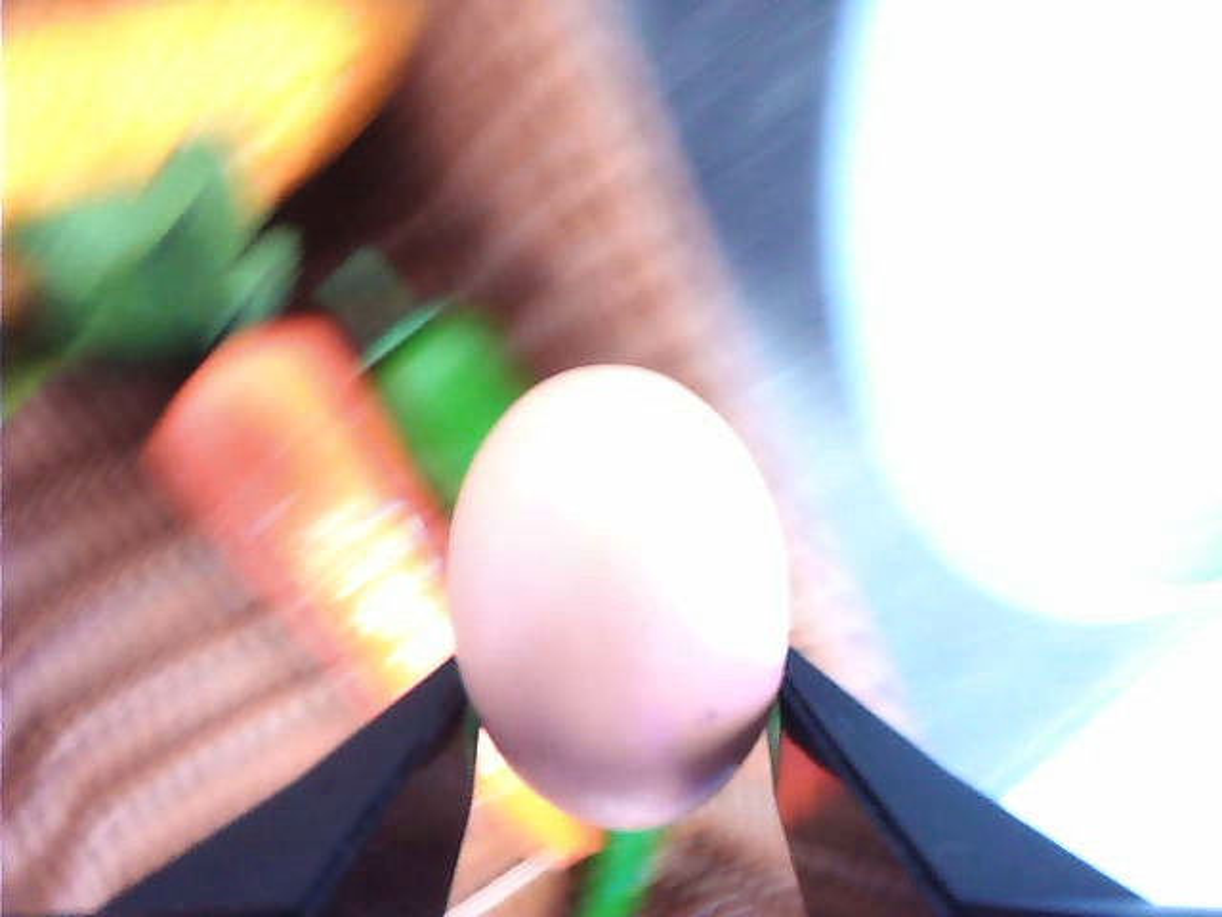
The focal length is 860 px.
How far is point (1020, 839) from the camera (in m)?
0.08
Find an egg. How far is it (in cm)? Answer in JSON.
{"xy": [617, 572], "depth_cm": 9.1}
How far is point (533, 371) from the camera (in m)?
0.21
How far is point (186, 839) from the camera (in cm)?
20.6
